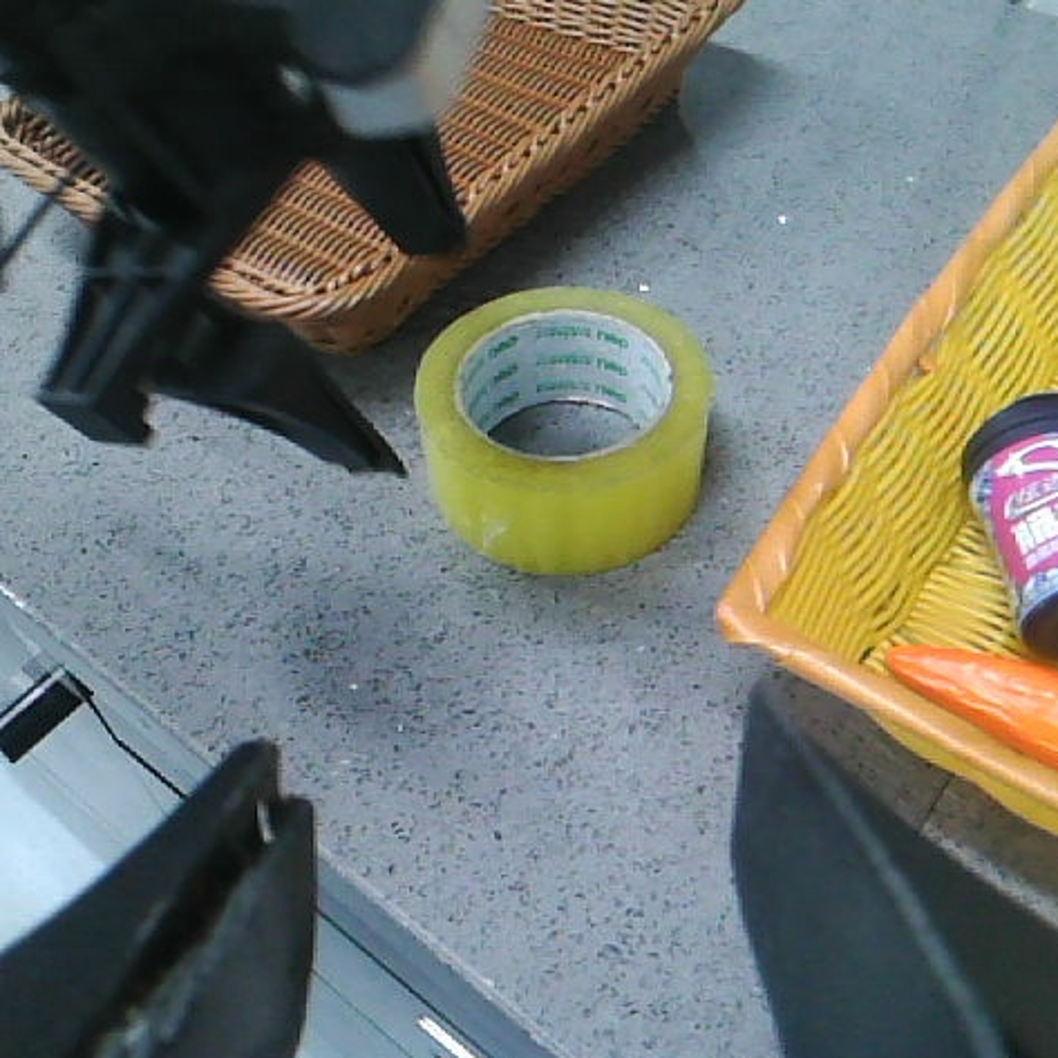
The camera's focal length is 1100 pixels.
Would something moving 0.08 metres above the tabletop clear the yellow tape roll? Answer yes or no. yes
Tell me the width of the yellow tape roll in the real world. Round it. 0.10 metres
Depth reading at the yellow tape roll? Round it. 0.45 metres
